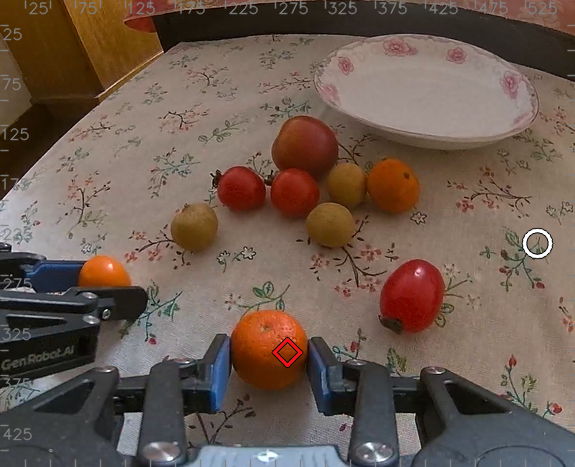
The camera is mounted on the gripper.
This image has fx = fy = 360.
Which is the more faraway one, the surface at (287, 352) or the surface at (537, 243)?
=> surface at (537, 243)
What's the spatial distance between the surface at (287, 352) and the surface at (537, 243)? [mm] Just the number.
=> 163
